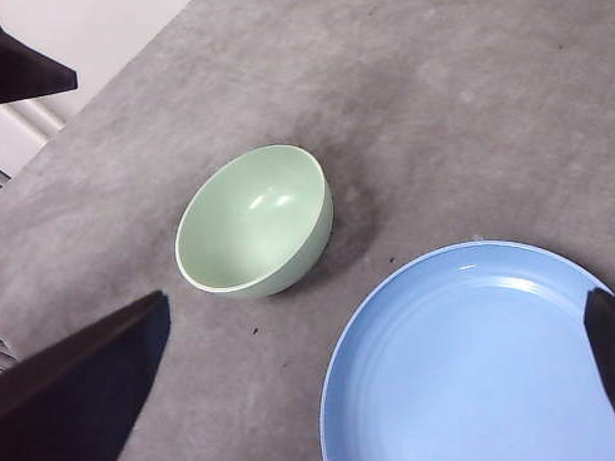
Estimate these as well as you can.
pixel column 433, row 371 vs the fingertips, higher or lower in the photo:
lower
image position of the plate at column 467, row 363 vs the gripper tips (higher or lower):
lower
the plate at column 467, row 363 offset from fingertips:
right by 0.058 meters, then down by 0.174 meters, then forward by 0.189 meters
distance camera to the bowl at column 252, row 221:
0.524 meters
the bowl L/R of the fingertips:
left
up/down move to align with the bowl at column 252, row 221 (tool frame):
down by 0.160 meters
